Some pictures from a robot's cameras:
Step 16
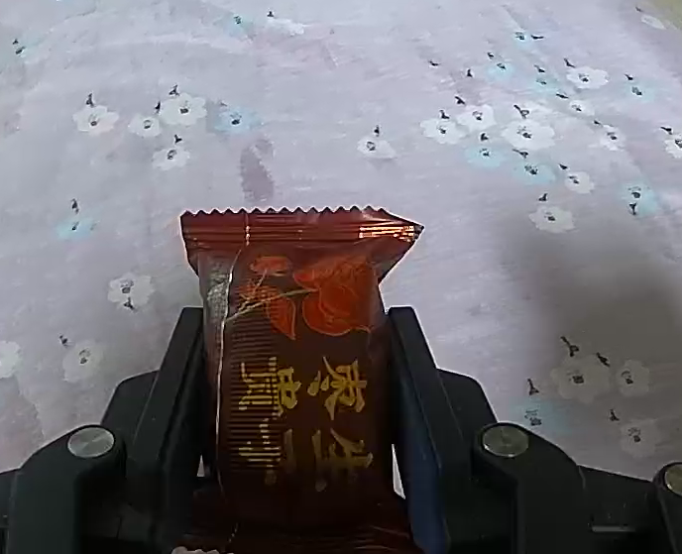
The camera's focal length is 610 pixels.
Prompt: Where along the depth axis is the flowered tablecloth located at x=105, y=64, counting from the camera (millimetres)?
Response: 341 millimetres

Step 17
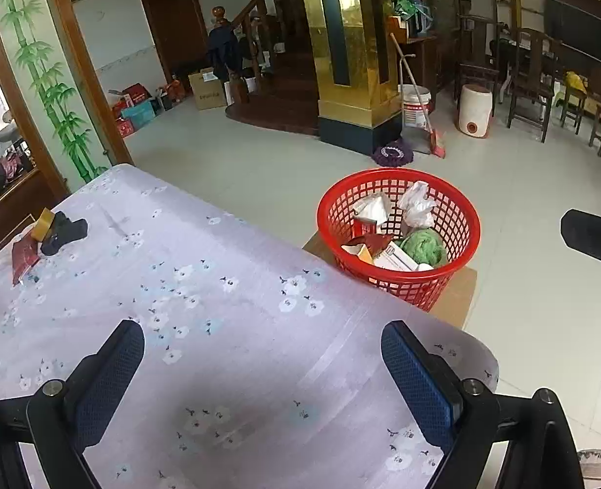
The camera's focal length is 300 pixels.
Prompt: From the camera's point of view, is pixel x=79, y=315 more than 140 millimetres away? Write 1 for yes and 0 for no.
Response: 1

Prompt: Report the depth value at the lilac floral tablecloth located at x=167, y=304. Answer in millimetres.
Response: 334 millimetres

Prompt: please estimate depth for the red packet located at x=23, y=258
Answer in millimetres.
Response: 422 millimetres

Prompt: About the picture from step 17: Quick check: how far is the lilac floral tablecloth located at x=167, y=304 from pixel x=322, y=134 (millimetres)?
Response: 2067 millimetres

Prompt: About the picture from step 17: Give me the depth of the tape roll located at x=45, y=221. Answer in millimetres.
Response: 474 millimetres

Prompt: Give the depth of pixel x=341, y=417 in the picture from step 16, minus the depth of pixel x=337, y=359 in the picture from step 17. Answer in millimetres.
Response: -163 millimetres

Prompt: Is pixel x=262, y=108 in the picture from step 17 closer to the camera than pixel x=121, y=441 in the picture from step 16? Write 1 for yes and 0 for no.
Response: 0

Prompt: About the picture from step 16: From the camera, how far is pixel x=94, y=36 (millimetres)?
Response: 357 millimetres

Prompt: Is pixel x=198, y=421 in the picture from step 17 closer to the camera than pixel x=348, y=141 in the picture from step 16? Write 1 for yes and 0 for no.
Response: 1

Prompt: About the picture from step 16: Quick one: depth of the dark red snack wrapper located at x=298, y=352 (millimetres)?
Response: 103 millimetres

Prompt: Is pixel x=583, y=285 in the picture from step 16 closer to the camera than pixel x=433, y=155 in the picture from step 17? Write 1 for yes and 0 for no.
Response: 1

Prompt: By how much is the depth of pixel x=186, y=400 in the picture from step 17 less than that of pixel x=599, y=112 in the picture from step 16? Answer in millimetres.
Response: 80 millimetres

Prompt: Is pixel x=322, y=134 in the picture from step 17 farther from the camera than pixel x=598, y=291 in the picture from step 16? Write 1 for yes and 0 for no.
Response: 1

